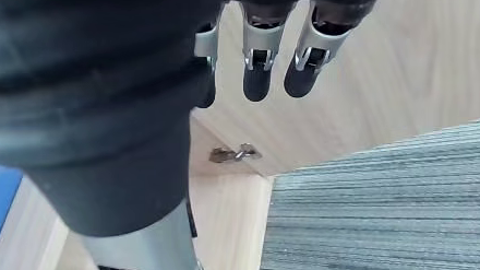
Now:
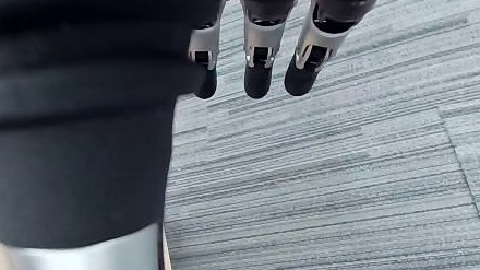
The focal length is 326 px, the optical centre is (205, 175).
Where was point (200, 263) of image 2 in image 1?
[306, 236]
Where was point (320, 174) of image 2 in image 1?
[465, 160]
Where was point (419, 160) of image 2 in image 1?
out of view
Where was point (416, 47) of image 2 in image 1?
out of view
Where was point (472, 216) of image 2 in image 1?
out of view
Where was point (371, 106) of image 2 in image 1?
out of view
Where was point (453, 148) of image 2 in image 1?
out of view
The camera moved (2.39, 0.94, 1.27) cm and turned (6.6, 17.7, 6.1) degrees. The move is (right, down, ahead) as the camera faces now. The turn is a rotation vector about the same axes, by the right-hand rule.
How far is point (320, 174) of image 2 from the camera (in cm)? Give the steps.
Match in image 1: (465, 160)
Lens distortion: small
Without the rotation = (465, 160) rotated by (-6.6, -17.7, -6.1) degrees = (328, 179)
Disparity in x = 328 - 320 = 8 px, too small to triangulate
Depth ≈ 65.8 cm
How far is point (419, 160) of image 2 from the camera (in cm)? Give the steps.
Match in image 1: out of view, so can't triangulate
Depth ≈ 59.1 cm
